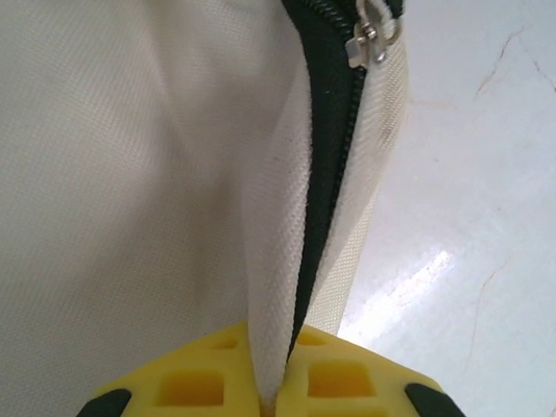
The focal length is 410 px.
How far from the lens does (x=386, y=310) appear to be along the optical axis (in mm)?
175

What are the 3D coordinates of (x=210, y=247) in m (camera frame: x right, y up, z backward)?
(-0.020, -0.011, -0.120)

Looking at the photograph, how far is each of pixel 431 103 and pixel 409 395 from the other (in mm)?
151

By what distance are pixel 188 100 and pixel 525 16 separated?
0.18m

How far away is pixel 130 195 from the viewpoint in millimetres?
108

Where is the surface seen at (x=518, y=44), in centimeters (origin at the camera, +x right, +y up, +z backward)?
(11.6, 7.9, -19.8)

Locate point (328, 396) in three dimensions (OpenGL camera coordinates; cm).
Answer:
(0.9, -3.3, -7.4)

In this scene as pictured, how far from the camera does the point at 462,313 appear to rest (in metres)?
0.18

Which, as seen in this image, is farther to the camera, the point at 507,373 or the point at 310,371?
the point at 507,373

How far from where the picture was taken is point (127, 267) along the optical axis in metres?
0.11

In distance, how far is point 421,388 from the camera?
6.5 centimetres

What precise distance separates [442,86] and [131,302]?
0.16m

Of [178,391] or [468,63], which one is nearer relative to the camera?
[178,391]

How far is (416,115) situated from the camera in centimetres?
18.3

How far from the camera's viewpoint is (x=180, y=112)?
0.11 m

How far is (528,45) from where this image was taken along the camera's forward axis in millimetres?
199

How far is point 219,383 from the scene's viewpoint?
2.87 inches

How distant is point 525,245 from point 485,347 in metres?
0.05

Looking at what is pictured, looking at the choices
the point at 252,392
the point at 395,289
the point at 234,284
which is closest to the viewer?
the point at 252,392

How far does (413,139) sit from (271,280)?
0.14 meters

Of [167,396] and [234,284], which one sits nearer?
[167,396]

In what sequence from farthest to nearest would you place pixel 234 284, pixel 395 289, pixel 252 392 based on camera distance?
pixel 395 289 > pixel 234 284 > pixel 252 392
